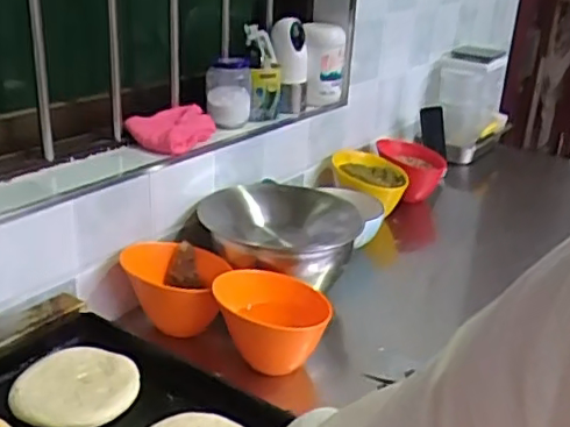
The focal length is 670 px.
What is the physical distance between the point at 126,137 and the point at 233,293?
339 mm

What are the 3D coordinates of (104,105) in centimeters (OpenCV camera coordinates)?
(-30.5, -18.2, 113.2)

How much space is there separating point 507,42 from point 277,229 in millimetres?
1702

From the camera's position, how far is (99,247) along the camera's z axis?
103.3 centimetres

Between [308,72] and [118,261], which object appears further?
[308,72]

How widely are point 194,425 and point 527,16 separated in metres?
2.510

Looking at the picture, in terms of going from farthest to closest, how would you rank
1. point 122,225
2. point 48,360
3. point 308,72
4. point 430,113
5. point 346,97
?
1. point 430,113
2. point 346,97
3. point 308,72
4. point 122,225
5. point 48,360

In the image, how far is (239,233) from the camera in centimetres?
110.3

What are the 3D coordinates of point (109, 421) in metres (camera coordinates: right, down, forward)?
(-0.172, 0.205, 0.657)

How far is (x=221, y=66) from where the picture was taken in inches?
47.66

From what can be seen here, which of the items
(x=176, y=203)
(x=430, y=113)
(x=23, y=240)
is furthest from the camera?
(x=430, y=113)

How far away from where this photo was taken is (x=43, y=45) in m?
0.953

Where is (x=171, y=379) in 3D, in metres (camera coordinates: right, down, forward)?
(-0.120, 0.176, 0.706)

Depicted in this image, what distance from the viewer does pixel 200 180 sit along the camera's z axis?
4.004ft

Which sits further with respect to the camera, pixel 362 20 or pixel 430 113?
pixel 430 113

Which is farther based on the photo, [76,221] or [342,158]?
[342,158]

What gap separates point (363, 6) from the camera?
161.7cm

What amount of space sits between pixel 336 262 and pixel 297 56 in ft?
1.809

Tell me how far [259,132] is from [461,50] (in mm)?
1053

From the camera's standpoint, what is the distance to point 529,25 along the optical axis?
8.949 feet

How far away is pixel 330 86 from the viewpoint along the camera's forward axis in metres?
1.475

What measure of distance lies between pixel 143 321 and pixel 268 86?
0.537 meters

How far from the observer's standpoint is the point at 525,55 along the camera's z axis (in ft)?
8.914
